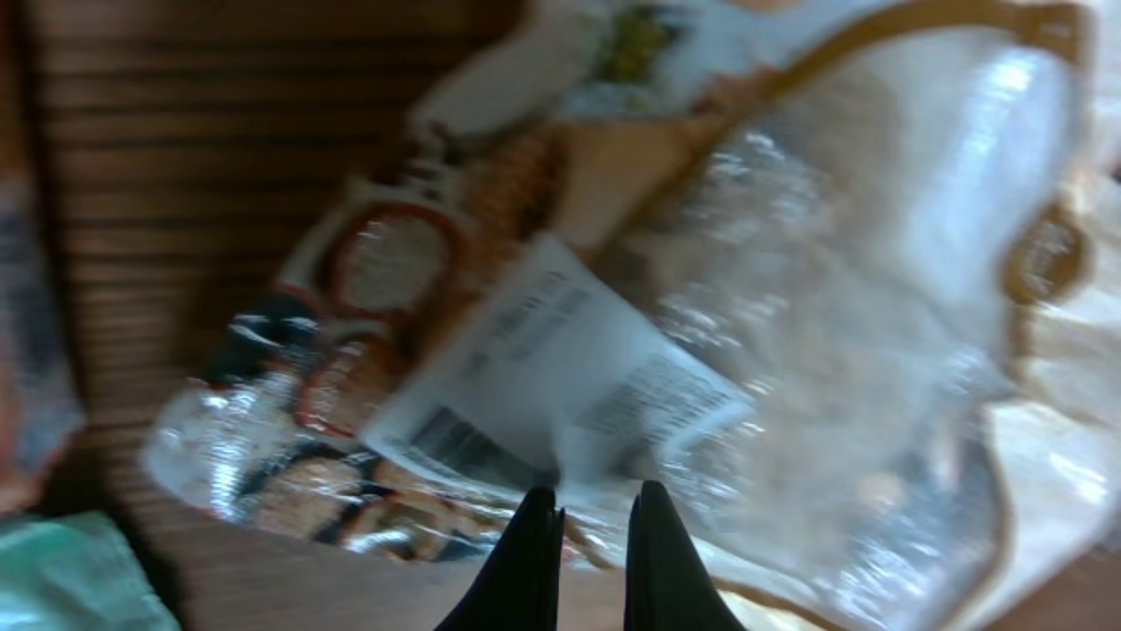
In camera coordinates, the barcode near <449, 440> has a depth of 10 cm.
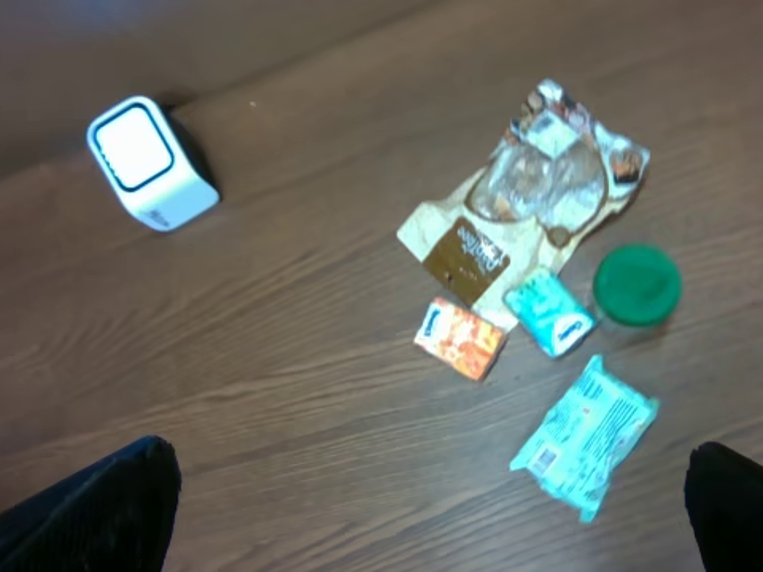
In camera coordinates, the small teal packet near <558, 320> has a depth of 46 cm.
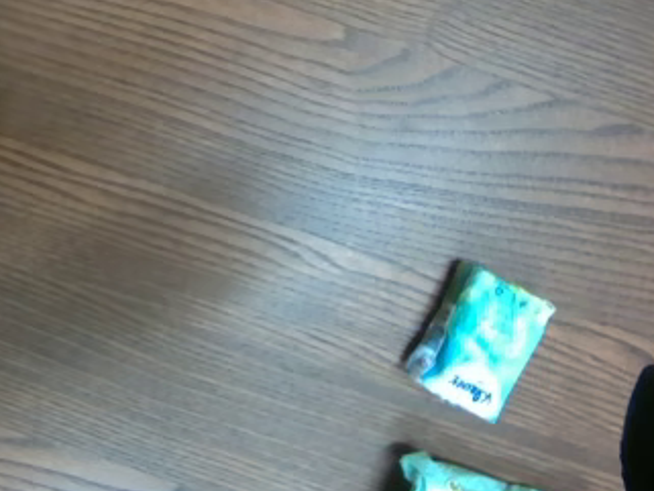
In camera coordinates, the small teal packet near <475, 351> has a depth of 35 cm.
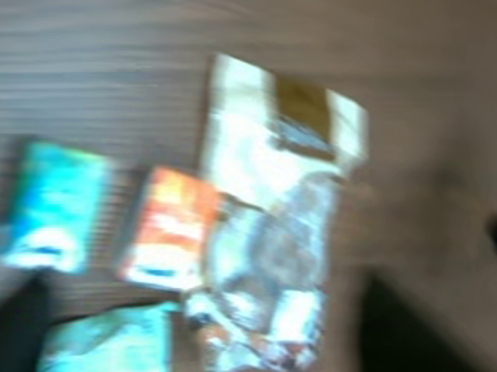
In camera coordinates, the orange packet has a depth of 32 cm.
